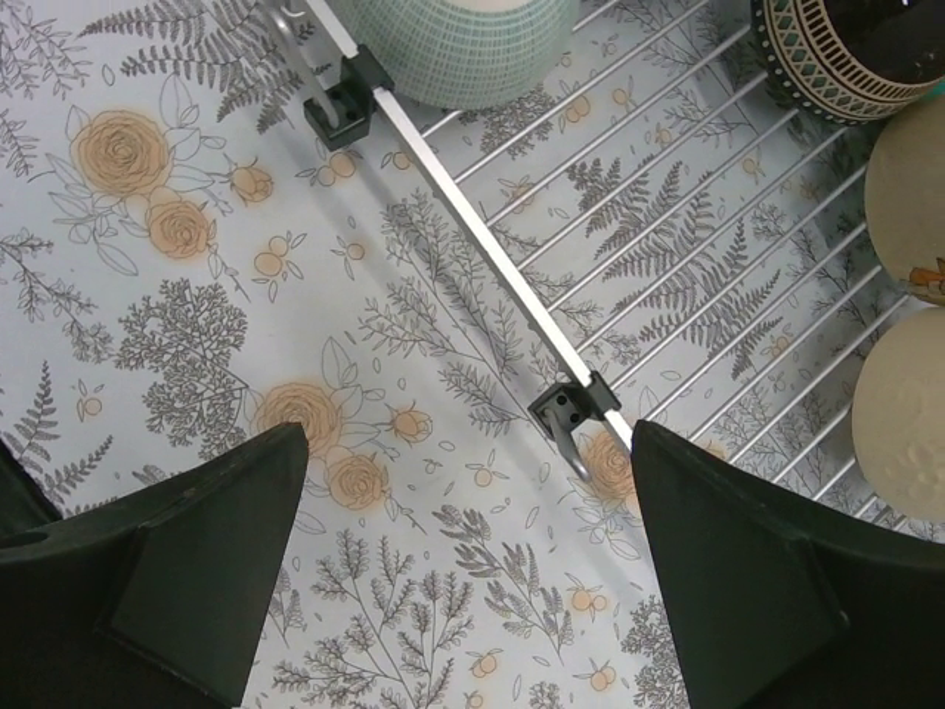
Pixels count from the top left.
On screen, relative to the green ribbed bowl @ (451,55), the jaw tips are lower.
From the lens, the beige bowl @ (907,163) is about 27.9 cm away.
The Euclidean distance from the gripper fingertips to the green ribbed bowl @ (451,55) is 15.3 cm.
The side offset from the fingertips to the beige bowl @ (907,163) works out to 21.2 cm right.
